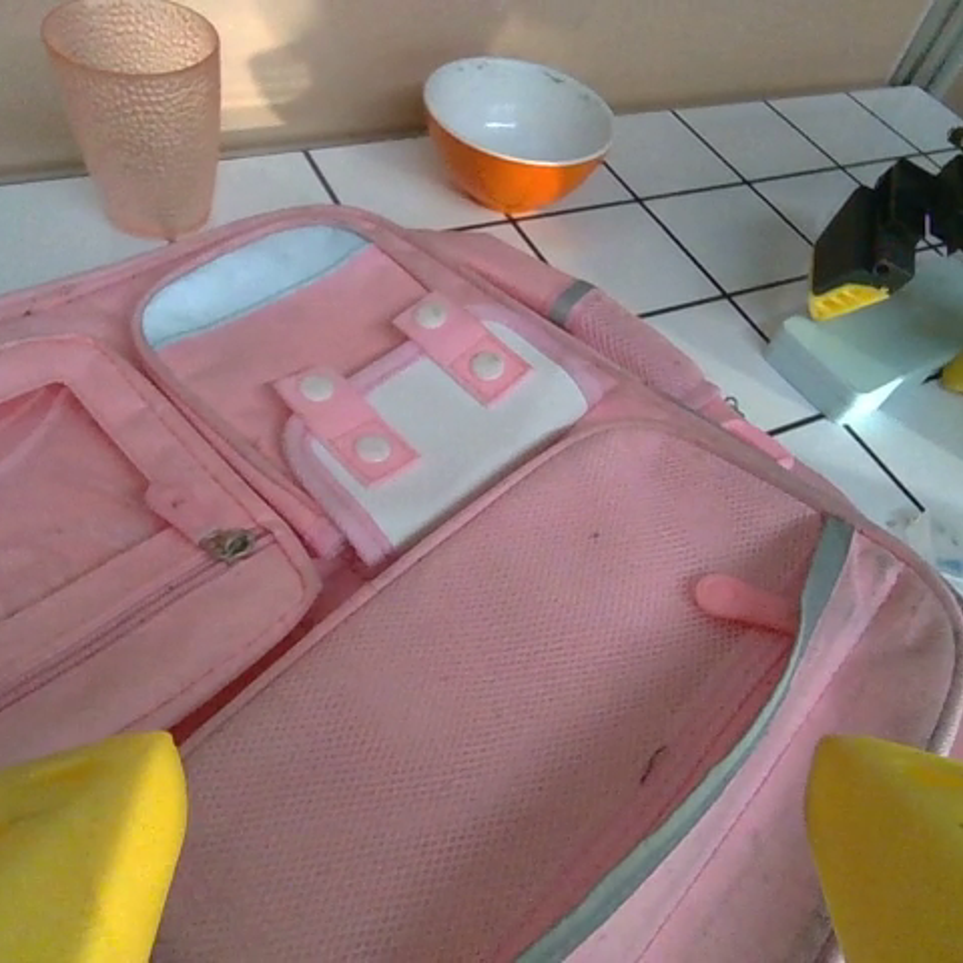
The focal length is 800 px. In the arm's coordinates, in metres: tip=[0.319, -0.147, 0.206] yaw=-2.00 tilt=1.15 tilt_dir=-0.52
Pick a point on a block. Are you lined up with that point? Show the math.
Block: pixel (867, 352)
Going straight down, the gripper lands at: (398, 938)
Offset right in the image: about 0.247 m
Offset up in the image: about 0.306 m
Image right, in the arm's axes = (cos(yaw), sin(yaw)) = (cos(-2.00), sin(-2.00)) = (-0.416, -0.909)
Image up, in the arm's axes = (-sin(yaw), cos(yaw)) = (0.909, -0.416)
Move = offset right * image right + offset up * image up = 0.247 * (-0.416, -0.909) + 0.306 * (0.909, -0.416) = (0.175, -0.352) m
Target = tip + move = (0.319, -0.147) + (0.175, -0.352) = (0.494, -0.499) m
Length of the move = sqrt(0.175^2 + (-0.352)^2) = 0.393 m
Lined up (within 0.02 m)? 0.393 >= 0.02, so no
